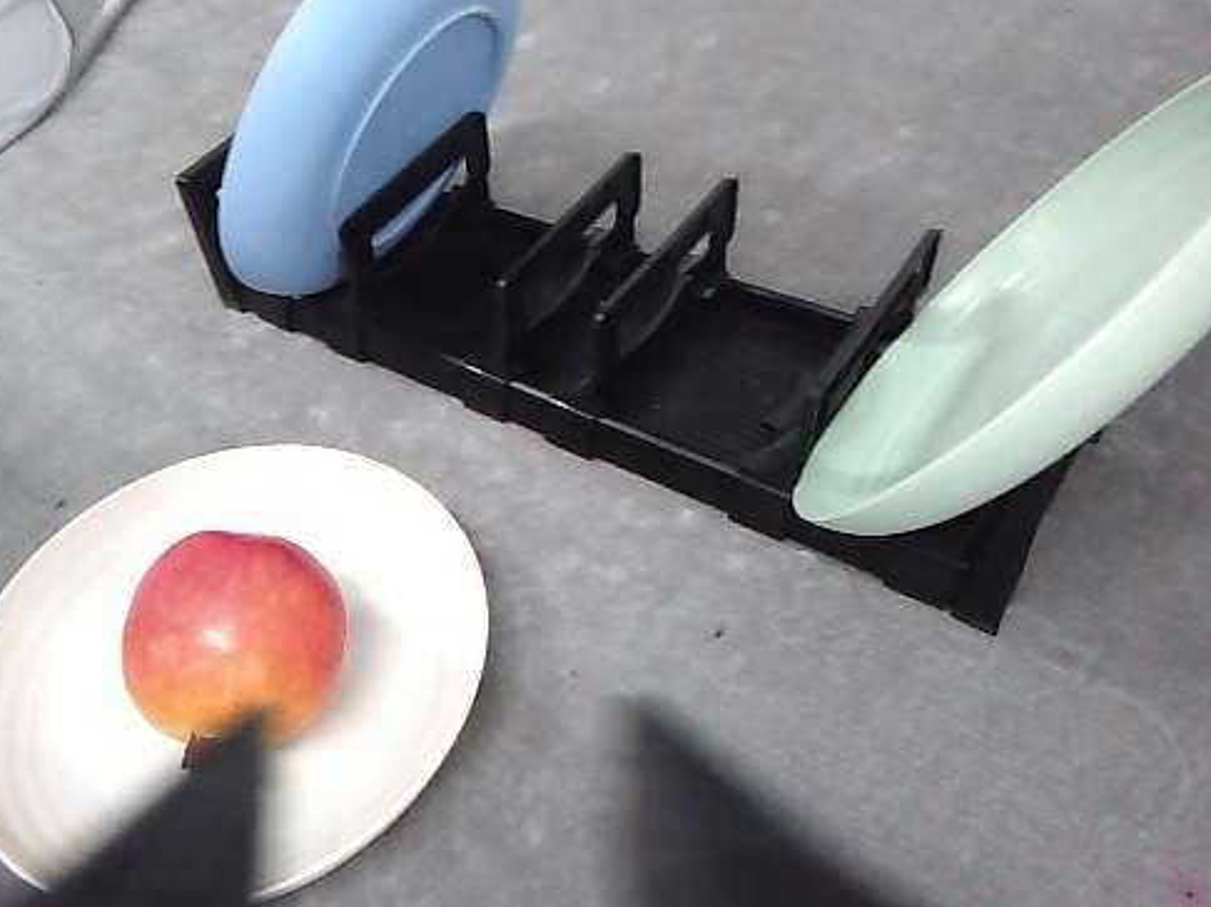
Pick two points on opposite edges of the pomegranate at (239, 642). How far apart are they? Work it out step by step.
Real size: about 7.7 cm
Edge pixels: (122, 633), (345, 651)
Size in pixels = sqrt((345 - 122)^2 + (651 - 633)^2) = 224 px
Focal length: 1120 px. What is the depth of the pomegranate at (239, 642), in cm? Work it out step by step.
Depth = focal length * real size / size in pixels = 1120 * 7.7 / 224 = 38.5 cm
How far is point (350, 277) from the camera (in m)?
0.520
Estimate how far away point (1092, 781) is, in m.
0.358
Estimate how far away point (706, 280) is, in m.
0.519
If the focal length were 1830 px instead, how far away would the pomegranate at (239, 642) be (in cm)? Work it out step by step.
Depth = focal length * real size / size in pixels = 1830 * 7.7 / 224 = 62.9 cm
